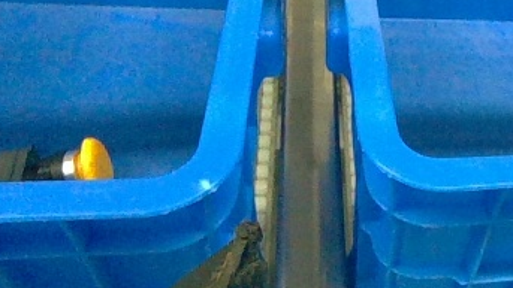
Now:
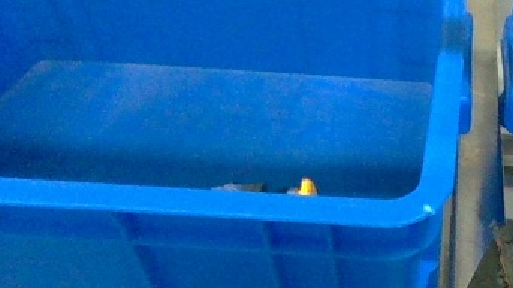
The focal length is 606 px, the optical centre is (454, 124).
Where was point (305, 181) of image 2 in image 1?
[89, 141]
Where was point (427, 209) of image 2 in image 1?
[204, 186]
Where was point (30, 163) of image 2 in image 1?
out of view
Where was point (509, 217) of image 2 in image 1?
[346, 163]
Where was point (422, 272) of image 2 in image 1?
hidden
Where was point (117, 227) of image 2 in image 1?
out of view
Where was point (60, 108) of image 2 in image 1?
out of view
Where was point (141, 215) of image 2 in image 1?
out of view
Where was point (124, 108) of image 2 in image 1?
out of view
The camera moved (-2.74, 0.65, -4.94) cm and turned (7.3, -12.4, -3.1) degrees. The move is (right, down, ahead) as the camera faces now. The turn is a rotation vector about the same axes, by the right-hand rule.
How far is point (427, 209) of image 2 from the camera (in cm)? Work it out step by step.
Match in image 1: (204, 186)
Lens distortion: small
With the camera's turn undone = (204, 186) rotated by (-7.3, 12.4, 3.1) degrees = (339, 250)
Shift in x = 339 - 427 = -88 px
Pixels from centre = 339 - 454 = -115 px
Depth = (focal length * move right - pixels from centre * move ahead) / shift = (606 * (-2.74) - (-115) * (-4.94)) / (-88) = (-1660.44 - 568.1) / (-88) = -2228.54 / (-88) = 25.3 cm
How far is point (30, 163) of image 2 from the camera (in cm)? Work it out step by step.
Match in image 1: out of view, so can't triangulate
Depth ~ 49.3 cm
